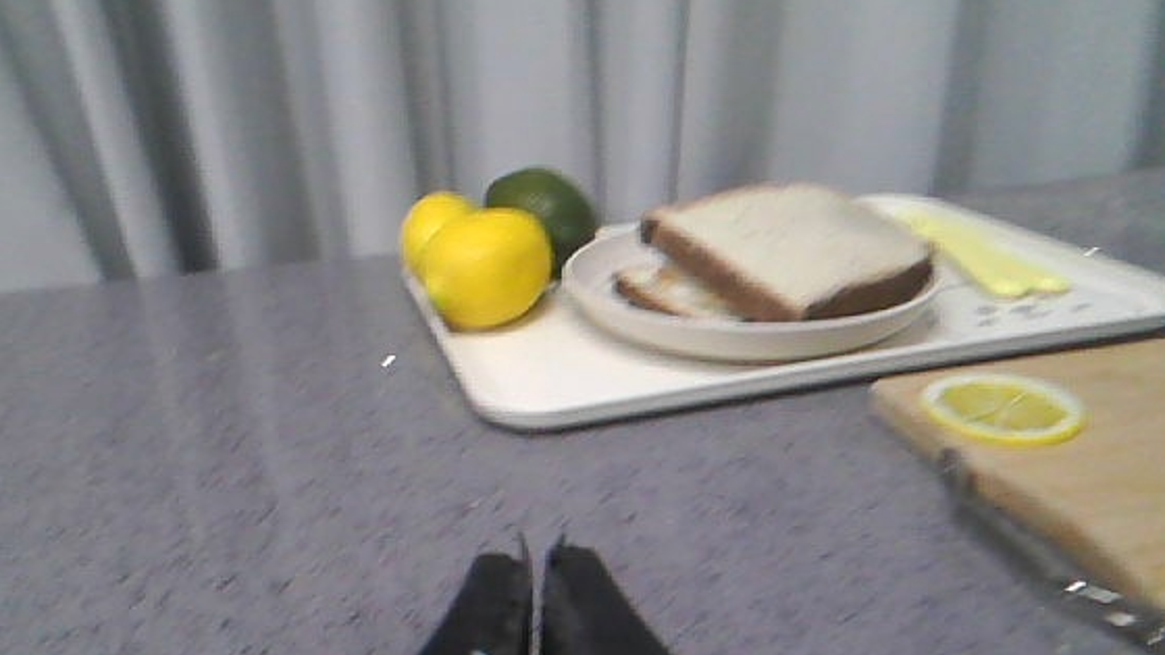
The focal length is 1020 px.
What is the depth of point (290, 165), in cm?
72.0
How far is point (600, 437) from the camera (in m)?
0.439
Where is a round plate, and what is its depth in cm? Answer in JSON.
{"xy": [585, 279], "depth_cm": 58.6}
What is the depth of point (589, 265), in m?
0.594
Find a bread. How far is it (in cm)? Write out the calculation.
Position in the image: (789, 250)
Edges: (662, 251), (930, 251)
Size in pixels = 930 - 662 = 268 px
Real size ≈ 14.3 cm
Distance = focal length · real size / size in pixels = 1020 · 14.3 / 268 = 54.4 cm
